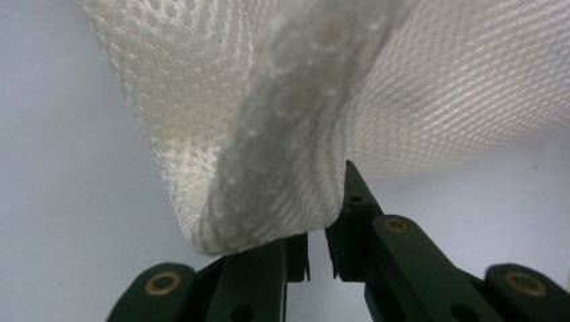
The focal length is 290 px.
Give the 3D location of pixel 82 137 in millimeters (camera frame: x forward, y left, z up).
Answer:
(153, 107, 12)

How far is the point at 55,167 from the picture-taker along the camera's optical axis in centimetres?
14.4

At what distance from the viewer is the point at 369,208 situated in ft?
0.259

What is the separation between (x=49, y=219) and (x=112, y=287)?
44mm

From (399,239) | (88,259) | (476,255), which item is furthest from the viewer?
(476,255)

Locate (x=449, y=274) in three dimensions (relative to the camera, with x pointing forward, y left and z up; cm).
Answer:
(5.6, -3.2, -2.2)

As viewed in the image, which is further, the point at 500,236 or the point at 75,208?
the point at 500,236

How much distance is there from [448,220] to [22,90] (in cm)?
26.1

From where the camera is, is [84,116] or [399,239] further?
[84,116]

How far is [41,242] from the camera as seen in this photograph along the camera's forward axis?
0.425 feet

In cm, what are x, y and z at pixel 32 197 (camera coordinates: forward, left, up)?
(13.6, 11.8, -1.8)

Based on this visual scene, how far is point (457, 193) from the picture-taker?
0.198m

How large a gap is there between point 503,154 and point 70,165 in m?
0.289

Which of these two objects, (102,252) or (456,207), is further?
(456,207)

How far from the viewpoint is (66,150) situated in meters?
0.149

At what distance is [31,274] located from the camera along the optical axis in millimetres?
125

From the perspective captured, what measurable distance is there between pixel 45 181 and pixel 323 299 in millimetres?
150

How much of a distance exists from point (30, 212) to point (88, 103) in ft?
0.207

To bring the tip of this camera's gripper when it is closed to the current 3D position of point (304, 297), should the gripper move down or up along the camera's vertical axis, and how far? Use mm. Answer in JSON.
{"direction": "down", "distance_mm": 64}

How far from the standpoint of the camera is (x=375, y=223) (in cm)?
7.5

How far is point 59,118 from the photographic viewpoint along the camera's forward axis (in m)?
0.154

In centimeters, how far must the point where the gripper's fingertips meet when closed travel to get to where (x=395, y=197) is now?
9.6

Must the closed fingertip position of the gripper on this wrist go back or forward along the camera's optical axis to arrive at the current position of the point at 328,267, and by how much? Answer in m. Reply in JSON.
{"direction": "forward", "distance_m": 0.045}

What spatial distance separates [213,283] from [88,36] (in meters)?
0.188

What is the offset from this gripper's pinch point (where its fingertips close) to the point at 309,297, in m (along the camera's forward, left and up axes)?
(0.038, -0.003, -0.064)

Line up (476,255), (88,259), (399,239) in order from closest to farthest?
(399,239) < (88,259) < (476,255)

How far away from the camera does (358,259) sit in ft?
0.264
